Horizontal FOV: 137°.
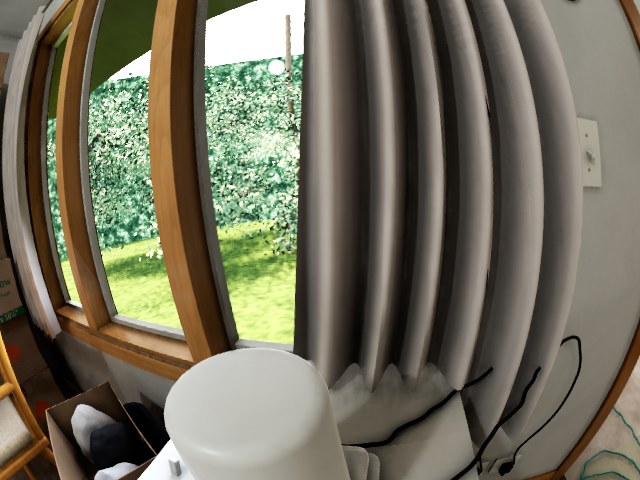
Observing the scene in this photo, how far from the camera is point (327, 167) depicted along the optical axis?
0.27 m

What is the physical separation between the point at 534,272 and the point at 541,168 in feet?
0.39

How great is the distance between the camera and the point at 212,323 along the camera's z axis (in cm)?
56.4

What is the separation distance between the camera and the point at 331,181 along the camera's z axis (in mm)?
275

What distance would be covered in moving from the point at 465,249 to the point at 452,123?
15.6cm

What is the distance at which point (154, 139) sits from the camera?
456 mm

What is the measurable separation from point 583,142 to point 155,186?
81.7 centimetres

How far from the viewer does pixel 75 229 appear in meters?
0.64

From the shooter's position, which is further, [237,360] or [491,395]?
[491,395]

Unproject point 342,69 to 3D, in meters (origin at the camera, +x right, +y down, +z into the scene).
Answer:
(0.026, -0.196, 0.264)

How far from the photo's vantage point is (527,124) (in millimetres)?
215

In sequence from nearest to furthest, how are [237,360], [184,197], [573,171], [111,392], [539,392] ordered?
[237,360], [573,171], [539,392], [184,197], [111,392]

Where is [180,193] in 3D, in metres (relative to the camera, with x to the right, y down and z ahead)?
(-0.281, -0.094, 0.484)

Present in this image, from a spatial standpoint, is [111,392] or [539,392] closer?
[539,392]

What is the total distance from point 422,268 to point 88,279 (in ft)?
3.33

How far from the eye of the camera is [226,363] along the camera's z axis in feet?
0.48

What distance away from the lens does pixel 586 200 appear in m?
0.29

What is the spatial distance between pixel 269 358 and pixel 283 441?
6.4cm

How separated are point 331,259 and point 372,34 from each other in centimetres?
27.5

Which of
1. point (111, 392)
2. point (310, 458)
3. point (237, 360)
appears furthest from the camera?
point (111, 392)

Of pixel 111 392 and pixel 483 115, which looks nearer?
pixel 483 115

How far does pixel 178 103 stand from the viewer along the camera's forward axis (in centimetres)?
45.6

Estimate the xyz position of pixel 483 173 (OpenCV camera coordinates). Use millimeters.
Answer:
(172, -70, 239)
